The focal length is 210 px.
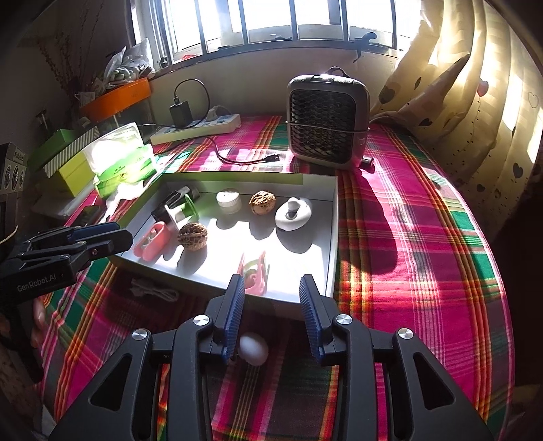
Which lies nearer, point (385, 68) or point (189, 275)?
point (189, 275)

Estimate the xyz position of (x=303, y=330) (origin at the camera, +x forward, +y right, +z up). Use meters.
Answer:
(0.144, 0.026, -0.078)

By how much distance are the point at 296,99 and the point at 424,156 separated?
0.28 metres

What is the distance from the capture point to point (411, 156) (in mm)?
311

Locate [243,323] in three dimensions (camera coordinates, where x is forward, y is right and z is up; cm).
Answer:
(15.4, -2.1, -7.6)

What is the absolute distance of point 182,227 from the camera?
0.20 metres

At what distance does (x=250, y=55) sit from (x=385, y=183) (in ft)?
1.66

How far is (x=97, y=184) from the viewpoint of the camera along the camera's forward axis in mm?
290

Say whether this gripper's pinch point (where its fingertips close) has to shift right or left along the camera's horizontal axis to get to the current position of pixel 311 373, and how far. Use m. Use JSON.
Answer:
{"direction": "right", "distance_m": 0.029}

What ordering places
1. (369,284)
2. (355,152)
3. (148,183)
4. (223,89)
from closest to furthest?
(369,284), (355,152), (148,183), (223,89)

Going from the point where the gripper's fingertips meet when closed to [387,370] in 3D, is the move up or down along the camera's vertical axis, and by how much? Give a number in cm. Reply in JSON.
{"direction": "down", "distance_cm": 2.1}

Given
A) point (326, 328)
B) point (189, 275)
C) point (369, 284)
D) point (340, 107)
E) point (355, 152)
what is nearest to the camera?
point (326, 328)

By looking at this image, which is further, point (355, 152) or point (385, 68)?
point (385, 68)

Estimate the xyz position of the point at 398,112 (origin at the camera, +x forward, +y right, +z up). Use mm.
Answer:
(363, 302, 270)

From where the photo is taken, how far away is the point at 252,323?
0.15 meters

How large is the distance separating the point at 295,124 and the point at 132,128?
32.6 centimetres

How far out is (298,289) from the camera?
16.7 centimetres

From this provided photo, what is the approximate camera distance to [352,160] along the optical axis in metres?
0.26

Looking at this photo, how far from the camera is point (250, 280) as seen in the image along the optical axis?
0.525 feet

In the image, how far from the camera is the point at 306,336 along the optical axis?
0.14m

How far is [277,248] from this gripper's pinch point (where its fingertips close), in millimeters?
71

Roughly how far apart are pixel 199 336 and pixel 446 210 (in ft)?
1.01

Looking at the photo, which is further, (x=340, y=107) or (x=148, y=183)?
(x=148, y=183)

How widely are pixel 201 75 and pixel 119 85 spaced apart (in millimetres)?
264

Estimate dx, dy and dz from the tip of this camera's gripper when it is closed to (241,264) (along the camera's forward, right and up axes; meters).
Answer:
(0.043, -0.025, 0.006)

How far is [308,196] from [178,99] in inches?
17.96

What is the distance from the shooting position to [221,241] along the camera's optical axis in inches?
8.36
